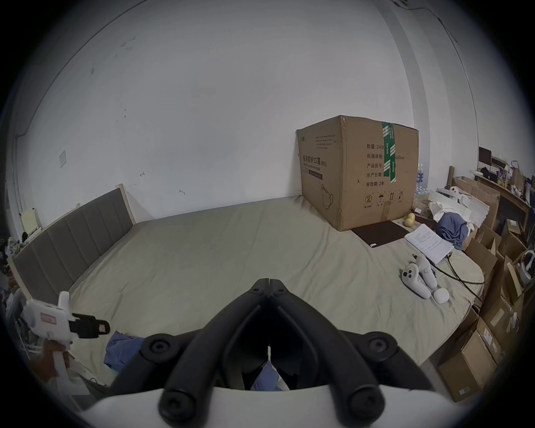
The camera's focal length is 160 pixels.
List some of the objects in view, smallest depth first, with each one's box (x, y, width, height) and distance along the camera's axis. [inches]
large cardboard box: [297, 116, 122, 115]; 22.5 in
dark brown flat board: [352, 221, 57, 27]; 23.4 in

